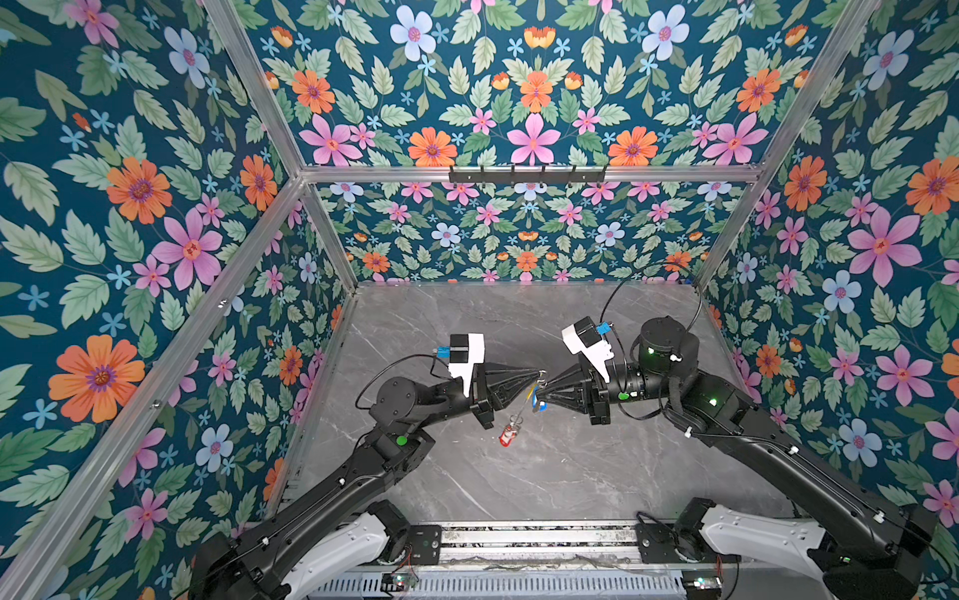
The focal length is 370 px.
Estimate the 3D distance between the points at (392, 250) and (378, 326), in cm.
24.5
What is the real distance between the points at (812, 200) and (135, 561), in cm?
142.9
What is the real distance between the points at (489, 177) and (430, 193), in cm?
18.7
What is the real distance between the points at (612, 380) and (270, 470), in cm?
83.8
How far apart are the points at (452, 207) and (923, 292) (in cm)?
99.5
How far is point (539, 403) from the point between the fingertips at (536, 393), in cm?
2.2
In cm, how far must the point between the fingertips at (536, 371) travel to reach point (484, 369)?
7.8
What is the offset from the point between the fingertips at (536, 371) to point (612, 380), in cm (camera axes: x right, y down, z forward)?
10.7, 1.1, -2.1
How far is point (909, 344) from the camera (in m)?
0.628
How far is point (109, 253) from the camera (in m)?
0.519
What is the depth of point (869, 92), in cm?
69.3
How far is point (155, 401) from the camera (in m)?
0.549
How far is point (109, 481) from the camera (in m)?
0.484
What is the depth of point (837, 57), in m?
0.742
